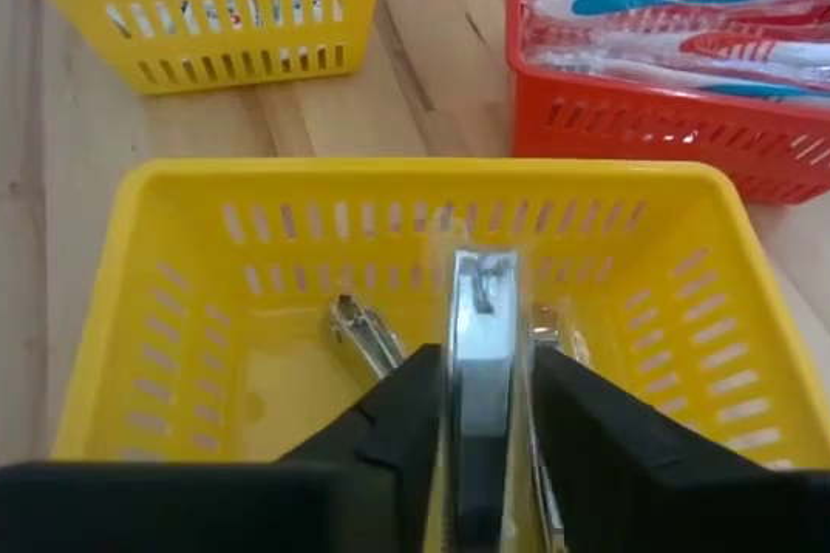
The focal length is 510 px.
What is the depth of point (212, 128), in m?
0.194
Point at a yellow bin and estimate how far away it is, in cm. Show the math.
Pixel: (183, 44)
Endpoints: (93, 45), (365, 45)
Apparent size = 365 − 93 = 272 px
Physical size ≈ 9.4 cm
Distance from the camera = focal length × physical size / apparent size = 510 × 9.4 / 272 = 17.6 cm
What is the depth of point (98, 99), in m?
0.194
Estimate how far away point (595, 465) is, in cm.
7.2
